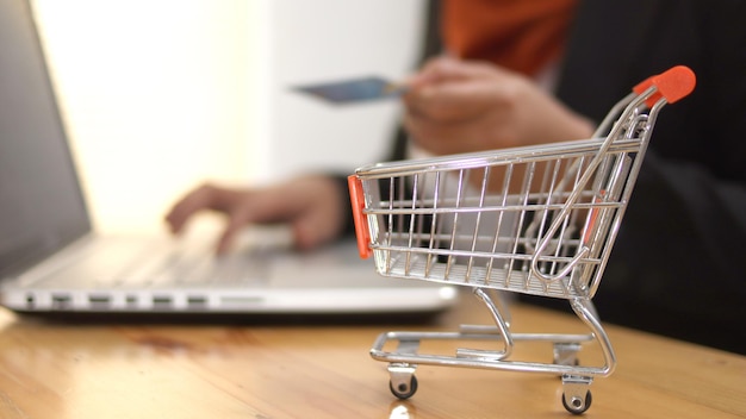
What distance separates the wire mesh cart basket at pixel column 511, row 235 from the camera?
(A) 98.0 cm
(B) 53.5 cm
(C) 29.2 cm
C
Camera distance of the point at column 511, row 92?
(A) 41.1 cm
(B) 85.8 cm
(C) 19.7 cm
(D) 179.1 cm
A
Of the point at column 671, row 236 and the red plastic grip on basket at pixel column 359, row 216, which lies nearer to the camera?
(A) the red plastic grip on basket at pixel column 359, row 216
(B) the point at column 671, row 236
A
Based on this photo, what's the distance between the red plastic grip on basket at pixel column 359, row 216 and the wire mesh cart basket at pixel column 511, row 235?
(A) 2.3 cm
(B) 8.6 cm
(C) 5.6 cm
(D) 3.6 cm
C
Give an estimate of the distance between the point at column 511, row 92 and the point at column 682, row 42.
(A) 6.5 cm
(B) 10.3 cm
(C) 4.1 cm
B
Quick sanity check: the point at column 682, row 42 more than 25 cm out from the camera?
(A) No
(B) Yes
B
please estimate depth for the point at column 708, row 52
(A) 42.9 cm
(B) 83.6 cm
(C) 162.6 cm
A
